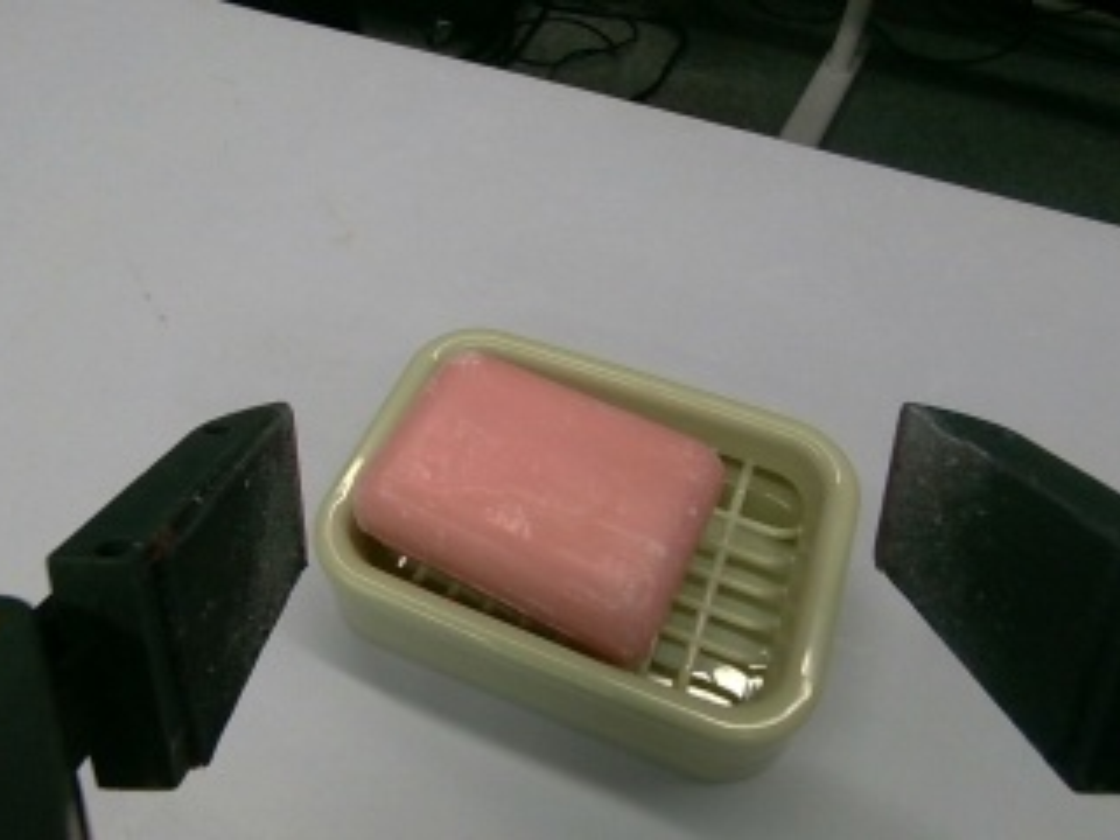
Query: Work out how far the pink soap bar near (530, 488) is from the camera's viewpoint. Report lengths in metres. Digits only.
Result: 0.173
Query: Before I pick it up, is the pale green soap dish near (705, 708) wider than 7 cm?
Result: yes
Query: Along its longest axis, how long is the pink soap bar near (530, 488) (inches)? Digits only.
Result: 2.9
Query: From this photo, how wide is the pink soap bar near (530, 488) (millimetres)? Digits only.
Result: 52
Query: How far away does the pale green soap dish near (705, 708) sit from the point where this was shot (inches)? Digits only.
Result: 6.2
